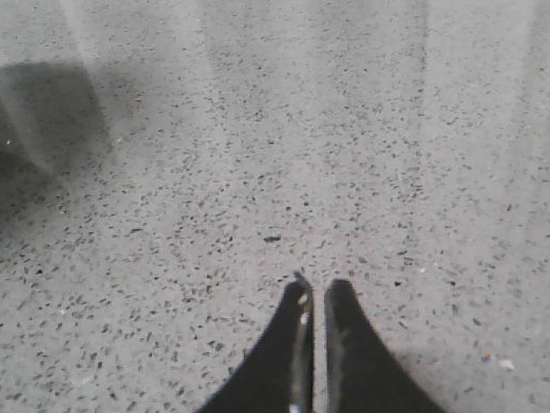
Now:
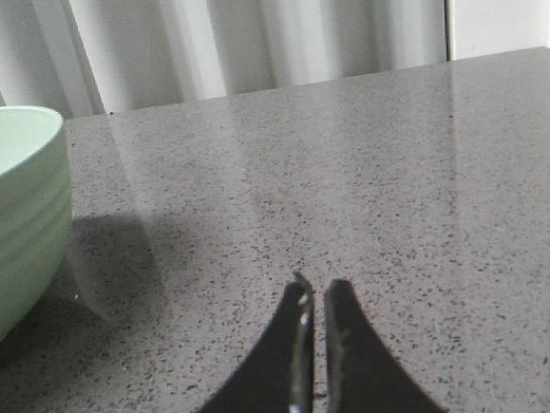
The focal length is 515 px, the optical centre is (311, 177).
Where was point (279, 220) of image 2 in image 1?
[236, 72]
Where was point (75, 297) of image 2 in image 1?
[7, 142]
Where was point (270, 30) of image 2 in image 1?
out of view
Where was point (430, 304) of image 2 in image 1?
[393, 155]
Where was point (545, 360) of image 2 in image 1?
[508, 208]
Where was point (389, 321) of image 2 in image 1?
[349, 171]
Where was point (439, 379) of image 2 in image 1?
[398, 224]
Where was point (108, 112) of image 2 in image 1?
out of view
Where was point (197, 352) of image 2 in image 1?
[144, 198]
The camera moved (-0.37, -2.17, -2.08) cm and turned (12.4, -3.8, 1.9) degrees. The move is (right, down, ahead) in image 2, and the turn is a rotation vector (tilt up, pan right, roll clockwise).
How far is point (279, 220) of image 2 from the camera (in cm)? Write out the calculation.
In image 1: (236, 72)
Lens distortion: small
Without the rotation = (236, 72) rotated by (-12.4, 3.8, -1.9) degrees = (270, 187)
Shift in y = 187 − 220 = -33 px
Pixels from centre = 187 − 177 = 10 px
Depth = (focal length × move down − pixels from centre × move ahead) / shift = (515 × (-2.17) − 10 × (-2.08)) / (-33) = (-1117.55 − (-20.8)) / (-33) = -1096.75 / (-33) = 33.2 cm
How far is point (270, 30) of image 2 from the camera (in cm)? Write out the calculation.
In image 1: out of view, so can't triangulate
Estimated depth ≈ 65.6 cm
